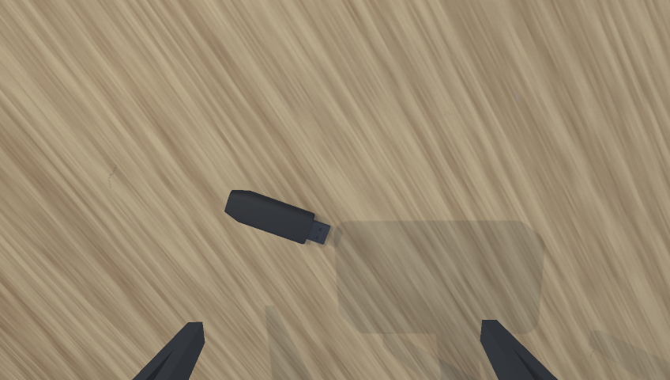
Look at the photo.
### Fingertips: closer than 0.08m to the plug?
yes

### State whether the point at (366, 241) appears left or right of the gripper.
right

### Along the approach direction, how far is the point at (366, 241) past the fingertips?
0.053m

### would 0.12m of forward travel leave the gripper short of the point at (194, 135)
no

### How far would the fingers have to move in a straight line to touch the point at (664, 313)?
0.143m

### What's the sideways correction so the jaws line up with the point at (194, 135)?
left 0.053m

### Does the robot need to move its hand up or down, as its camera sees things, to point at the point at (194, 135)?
up

